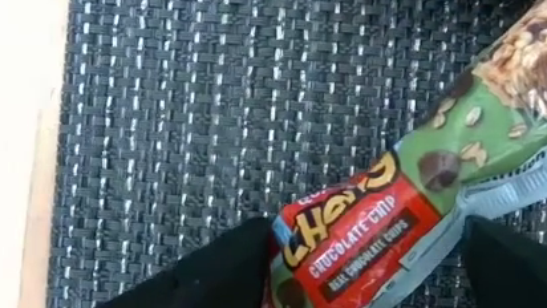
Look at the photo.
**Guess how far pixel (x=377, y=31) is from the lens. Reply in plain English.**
Approximately 10.7 centimeters.

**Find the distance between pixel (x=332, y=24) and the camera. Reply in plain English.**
I'd say 10.8 centimeters.

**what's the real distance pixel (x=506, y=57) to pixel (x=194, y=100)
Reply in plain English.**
About 7.3 centimeters.

